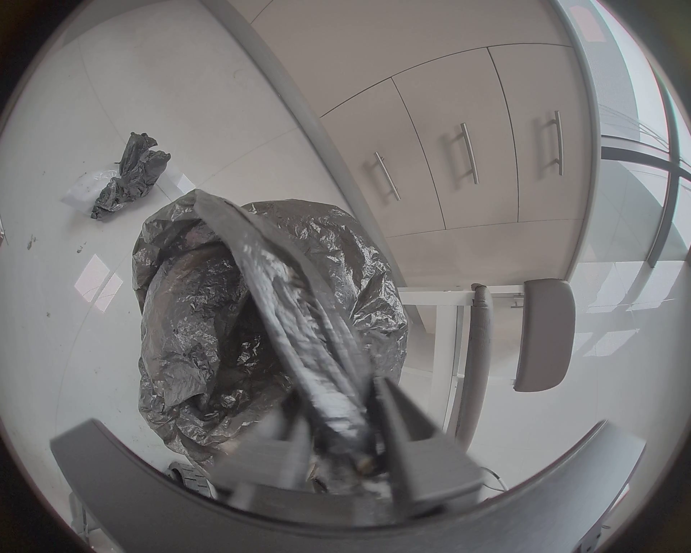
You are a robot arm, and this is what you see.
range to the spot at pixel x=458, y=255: 60.1 cm.
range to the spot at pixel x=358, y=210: 70.1 cm.
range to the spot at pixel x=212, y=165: 31.6 cm.
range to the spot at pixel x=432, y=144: 37.1 cm.
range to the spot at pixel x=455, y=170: 39.3 cm.
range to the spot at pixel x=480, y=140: 30.8 cm.
